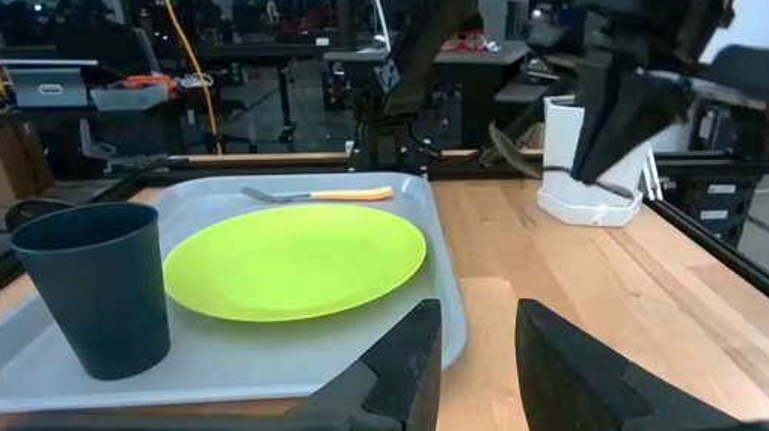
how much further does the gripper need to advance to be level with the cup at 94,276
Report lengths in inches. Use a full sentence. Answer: Along the gripper's pointing direction, the cup at 94,276 lies ahead of the fingertips by 6.8 inches.
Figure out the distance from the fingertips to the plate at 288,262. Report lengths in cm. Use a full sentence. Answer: The gap between the jaw tips and the plate at 288,262 is about 40.9 centimeters.
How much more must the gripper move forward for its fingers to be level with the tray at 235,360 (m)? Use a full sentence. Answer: In the gripper's forward direction, the gap from the tips to the tray at 235,360 measures 0.205 meters.
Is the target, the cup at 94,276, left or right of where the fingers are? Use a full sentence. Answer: Aligning the TCP with the cup at 94,276 requires a shift to the left.
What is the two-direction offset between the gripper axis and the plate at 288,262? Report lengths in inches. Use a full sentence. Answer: The sideways and vertical offset from the gripper's axis to the plate at 288,262 is 6.1 inches left and 5.4 inches down.
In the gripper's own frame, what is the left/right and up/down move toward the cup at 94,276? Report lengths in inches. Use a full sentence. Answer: To line the gripper up with the cup at 94,276 in its own frame, it should move 8.5 inches left and 2.7 inches down.
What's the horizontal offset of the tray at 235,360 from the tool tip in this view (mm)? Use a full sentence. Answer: Centering the tool tip on the tray at 235,360 calls for a sideways translation of 154 millimeters left.
